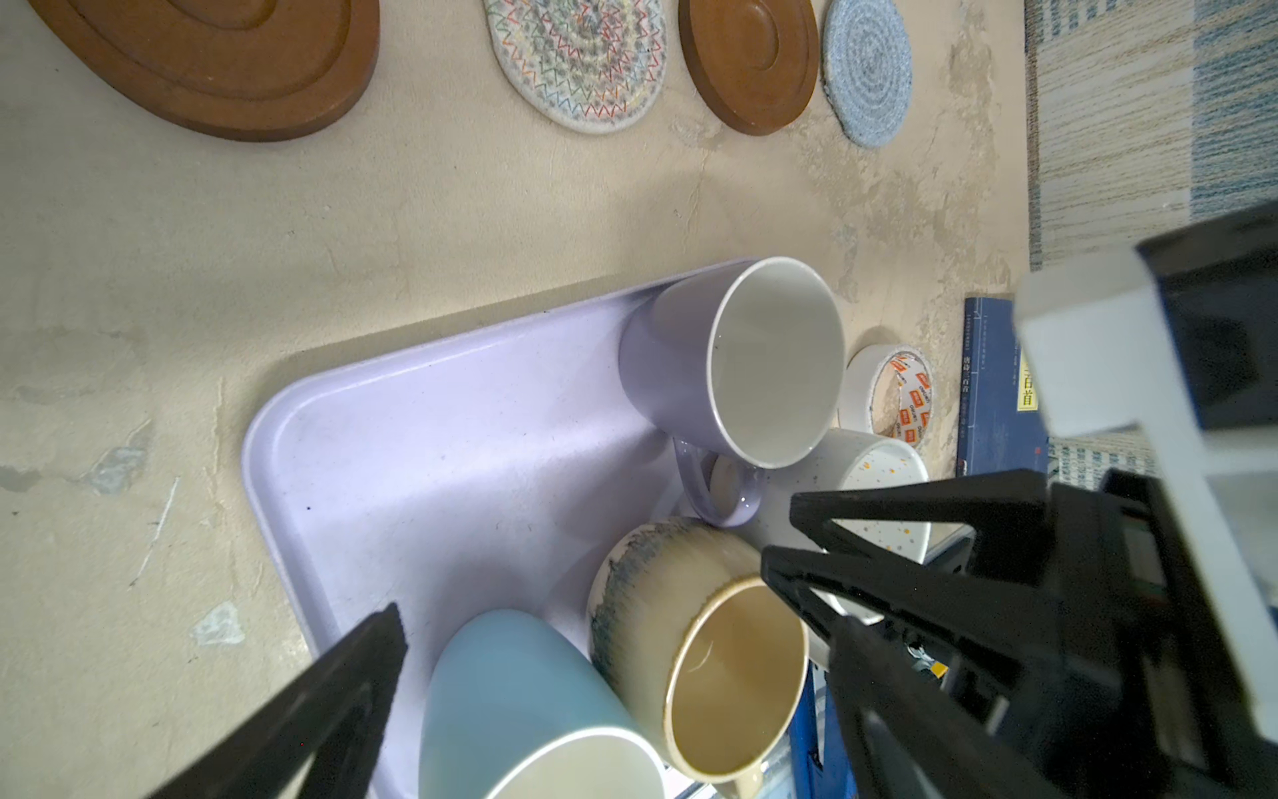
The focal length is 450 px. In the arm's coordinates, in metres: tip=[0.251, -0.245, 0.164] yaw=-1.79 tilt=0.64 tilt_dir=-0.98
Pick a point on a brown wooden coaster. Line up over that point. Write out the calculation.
Brown wooden coaster: pixel (752, 45)
Where the gripper would land: (473, 490)
Error right in the picture: about 0.172 m
Error up in the picture: about 0.252 m
Picture right, in the arm's axes = (cos(yaw), sin(yaw)) = (cos(-1.79), sin(-1.79)) = (-0.217, -0.976)
Picture up, in the arm's axes = (-sin(yaw), cos(yaw)) = (0.976, -0.217)
Move = error right * picture right + error up * picture up = 0.172 * (-0.217, -0.976) + 0.252 * (0.976, -0.217) = (0.209, -0.223) m
New position = tip + move = (0.251, -0.245) + (0.209, -0.223) = (0.460, -0.468) m
Distance to move = sqrt(0.209^2 + (-0.223)^2) = 0.306 m
Lined up before the move (within 0.02 m)? 0.306 >= 0.02, so no
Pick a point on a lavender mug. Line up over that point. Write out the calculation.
Lavender mug: pixel (694, 389)
Where the gripper would land: (473, 490)
Error right in the picture: about 0.076 m
Error up in the picture: about 0.048 m
Picture right, in the arm's axes = (cos(yaw), sin(yaw)) = (cos(-1.79), sin(-1.79)) = (-0.217, -0.976)
Picture up, in the arm's axes = (-sin(yaw), cos(yaw)) = (0.976, -0.217)
Move = error right * picture right + error up * picture up = 0.076 * (-0.217, -0.976) + 0.048 * (0.976, -0.217) = (0.030, -0.085) m
New position = tip + move = (0.251, -0.245) + (0.030, -0.085) = (0.281, -0.330) m
Distance to move = sqrt(0.030^2 + (-0.085)^2) = 0.090 m
Lined up before the move (within 0.02 m)? 0.090 >= 0.02, so no
